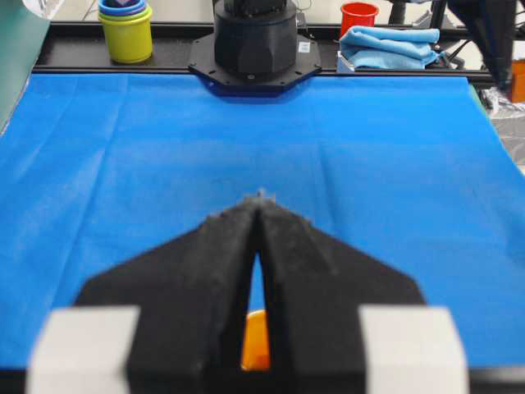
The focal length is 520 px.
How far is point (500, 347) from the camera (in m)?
0.453
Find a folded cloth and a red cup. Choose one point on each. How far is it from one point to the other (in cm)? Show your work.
Folded cloth: at (390, 45), depth ≈ 88.2 cm
Red cup: at (358, 16), depth ≈ 93.9 cm
Difference across the image ≈ 8.2 cm
Depth difference = 93.9 - 88.2 = 5.7 cm
Total distance = √(difference across the image² + depth difference²) = √(8.2² + 5.7²) = 10.0 cm
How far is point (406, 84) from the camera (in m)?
0.834
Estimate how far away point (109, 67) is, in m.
0.862
